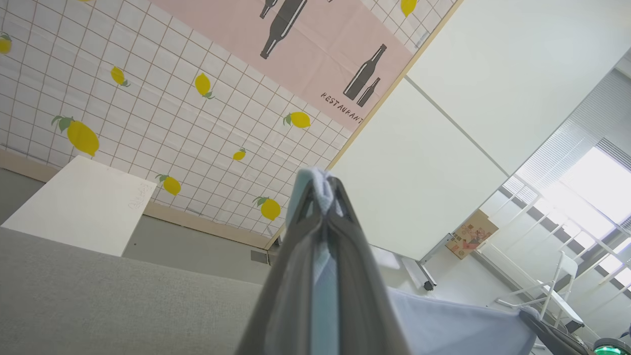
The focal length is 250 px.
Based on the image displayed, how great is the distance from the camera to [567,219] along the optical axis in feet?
7.992

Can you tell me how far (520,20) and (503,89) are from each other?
0.888ft

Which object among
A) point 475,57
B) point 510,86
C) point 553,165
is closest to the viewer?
point 475,57

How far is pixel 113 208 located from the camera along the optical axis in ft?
2.062

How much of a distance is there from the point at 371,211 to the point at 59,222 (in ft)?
4.011

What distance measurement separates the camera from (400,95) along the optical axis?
3.336 ft

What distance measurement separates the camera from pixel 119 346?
0.855ft

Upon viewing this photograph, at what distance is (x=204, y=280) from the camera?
39.6cm

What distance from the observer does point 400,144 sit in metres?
1.160

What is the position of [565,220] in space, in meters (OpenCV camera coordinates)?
(2.580, 0.447, 2.442)

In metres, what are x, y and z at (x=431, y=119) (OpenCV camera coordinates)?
(0.535, -0.271, 1.120)

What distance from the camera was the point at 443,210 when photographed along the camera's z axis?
1.508 meters

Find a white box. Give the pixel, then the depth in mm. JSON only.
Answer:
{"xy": [79, 207], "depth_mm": 573}

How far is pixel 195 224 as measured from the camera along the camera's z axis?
0.917 metres

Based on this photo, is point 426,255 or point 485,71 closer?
point 485,71

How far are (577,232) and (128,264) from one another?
365.6 centimetres

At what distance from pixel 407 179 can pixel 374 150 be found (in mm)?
289
